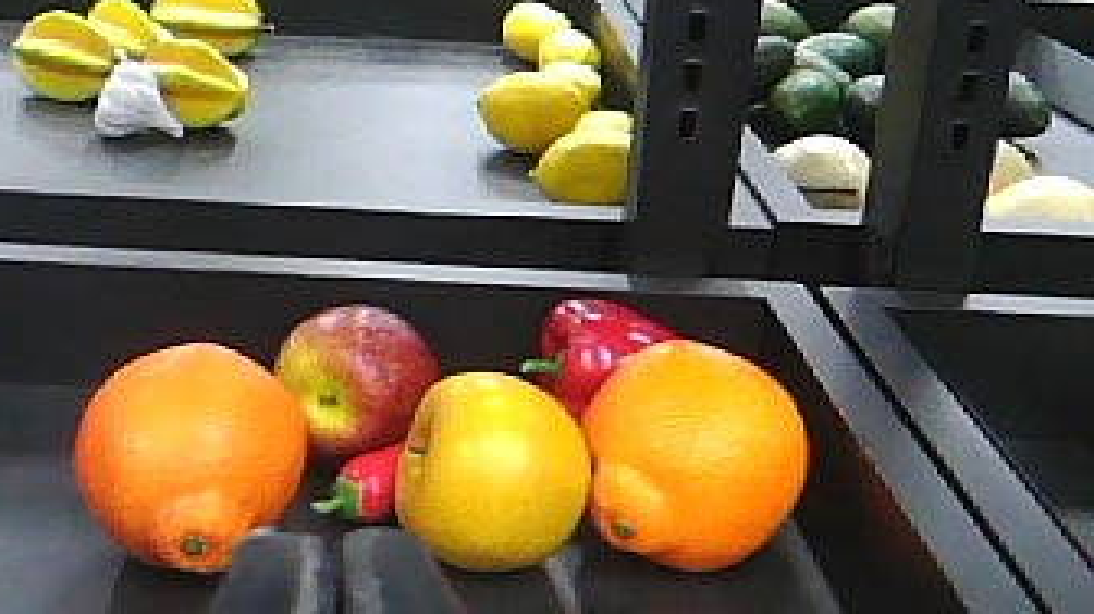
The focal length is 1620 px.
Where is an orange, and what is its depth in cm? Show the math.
Location: (187, 439)
Edges: (108, 533), (267, 373)
Apparent size = sqrt((267 - 108)^2 + (533 - 373)^2) = 226 px
True size ≈ 9.3 cm
Distance = focal length * true size / apparent size = 1620 * 9.3 / 226 = 66.7 cm
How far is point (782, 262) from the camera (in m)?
0.93
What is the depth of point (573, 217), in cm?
93.4
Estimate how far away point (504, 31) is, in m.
1.54
